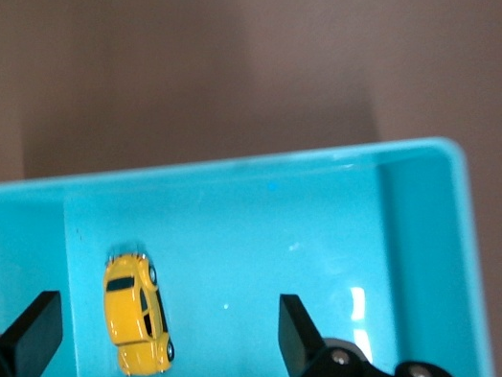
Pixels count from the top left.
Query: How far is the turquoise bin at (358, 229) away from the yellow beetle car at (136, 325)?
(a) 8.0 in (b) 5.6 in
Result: (a) 8.0 in
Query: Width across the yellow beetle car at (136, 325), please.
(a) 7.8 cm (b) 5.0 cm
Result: (b) 5.0 cm
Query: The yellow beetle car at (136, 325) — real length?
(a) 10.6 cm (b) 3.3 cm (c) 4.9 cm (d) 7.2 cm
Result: (a) 10.6 cm
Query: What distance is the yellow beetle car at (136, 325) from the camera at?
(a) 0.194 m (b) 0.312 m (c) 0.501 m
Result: (b) 0.312 m
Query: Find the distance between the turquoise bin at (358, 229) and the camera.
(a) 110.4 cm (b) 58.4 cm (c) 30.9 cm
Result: (c) 30.9 cm
